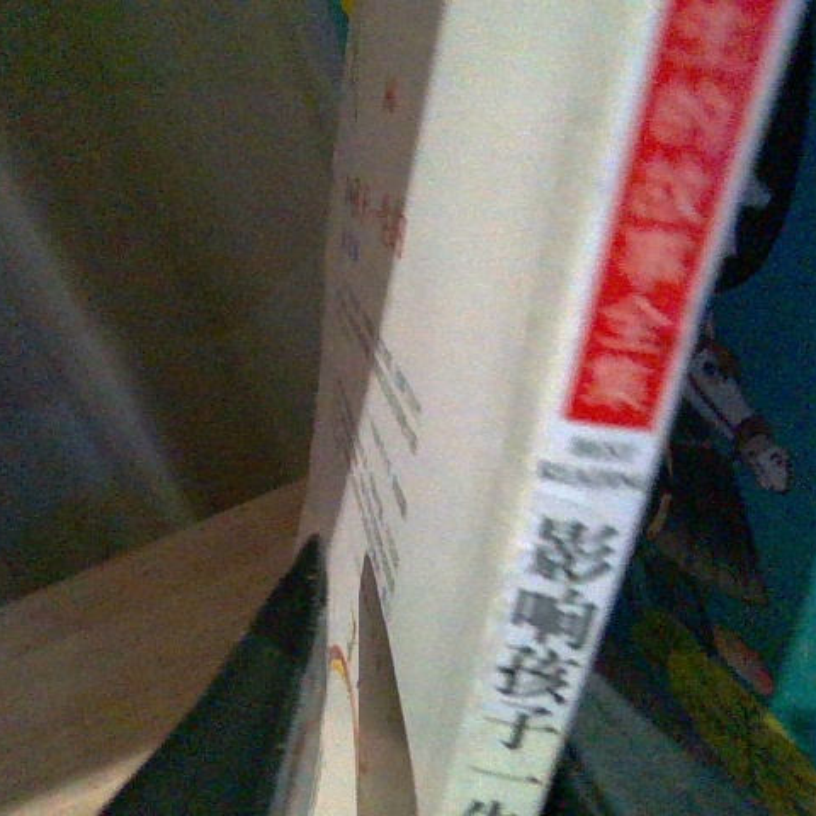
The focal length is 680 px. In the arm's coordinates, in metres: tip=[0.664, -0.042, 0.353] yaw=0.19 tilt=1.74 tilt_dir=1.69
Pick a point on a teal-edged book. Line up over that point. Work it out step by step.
Teal-edged book: pixel (753, 512)
Going straight down, the gripper lands at: (378, 560)
Gap right in the image ~ 0.060 m
Gap up in the image ~ 0.012 m
Image right, in the arm's axes = (cos(yaw), sin(yaw)) = (cos(0.19), sin(0.19)) = (0.982, 0.189)
Image up, in the arm's axes = (-sin(yaw), cos(yaw)) = (-0.189, 0.982)
Move = gap right * image right + gap up * image up = 0.060 * (0.982, 0.189) + 0.012 * (-0.189, 0.982) = (0.057, 0.023) m
Target = tip + move = (0.664, -0.042) + (0.057, 0.023) = (0.721, -0.019) m
Length of the move = sqrt(0.057**2 + 0.023**2) = 0.061 m
Lined up before moving (within 0.02 m)? 0.061 >= 0.02, so no
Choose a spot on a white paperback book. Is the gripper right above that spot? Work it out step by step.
White paperback book: pixel (490, 340)
Going straight down, the gripper lands at: (378, 560)
Gap right in the image ~ 0.021 m
Gap up in the image ~ -0.028 m (as if seen from straight overhead; perspective puts the point's pixel above the landing spot)
Image right, in the arm's axes = (cos(yaw), sin(yaw)) = (cos(0.19), sin(0.19)) = (0.982, 0.189)
Image up, in the arm's axes = (-sin(yaw), cos(yaw)) = (-0.189, 0.982)
Move = gap right * image right + gap up * image up = 0.021 * (0.982, 0.189) + (-0.028) * (-0.189, 0.982) = (0.026, -0.024) m
Target = tip + move = (0.664, -0.042) + (0.026, -0.024) = (0.690, -0.066) m
Length of the move = sqrt(0.026**2 + (-0.024)**2) = 0.035 m
Lined up (within 0.02 m)? 0.035 >= 0.02, so no
